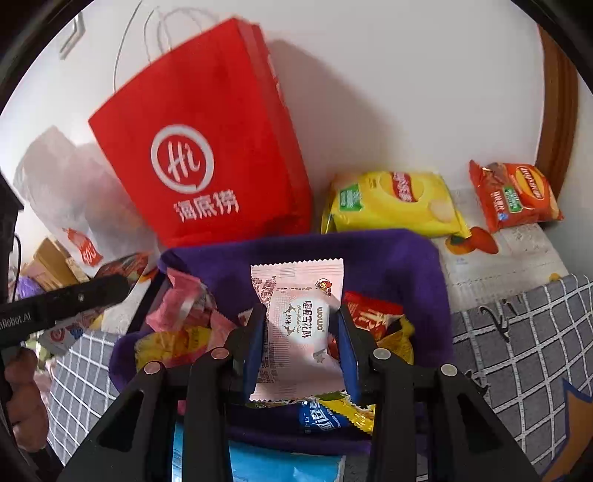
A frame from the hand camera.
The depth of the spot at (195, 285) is 22.5 centimeters.
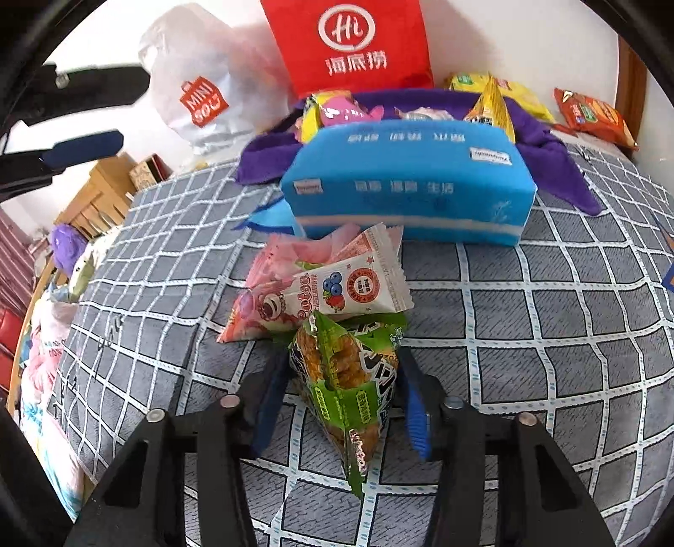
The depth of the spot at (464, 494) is 4.1 centimeters.
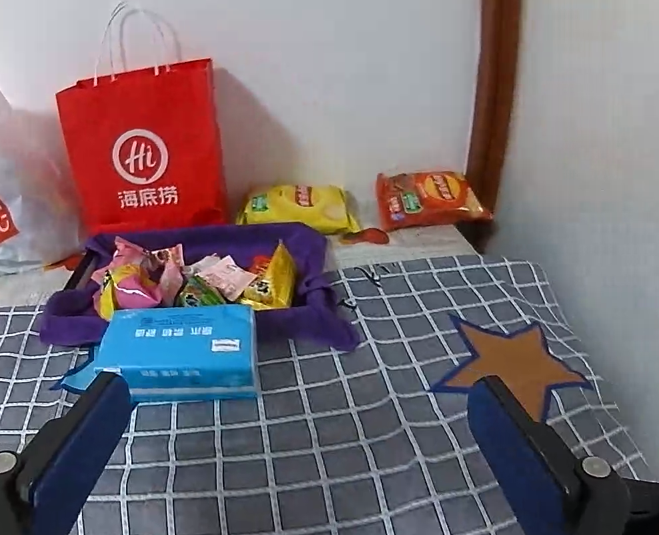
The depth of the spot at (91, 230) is 57.5 centimeters.
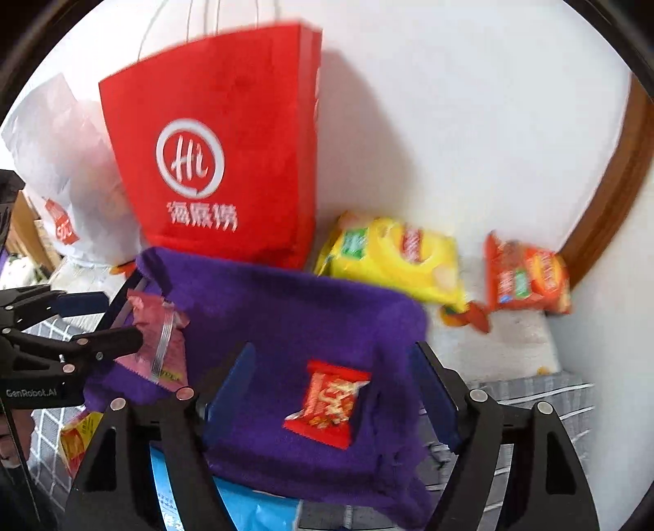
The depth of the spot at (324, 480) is 15.2 centimeters.
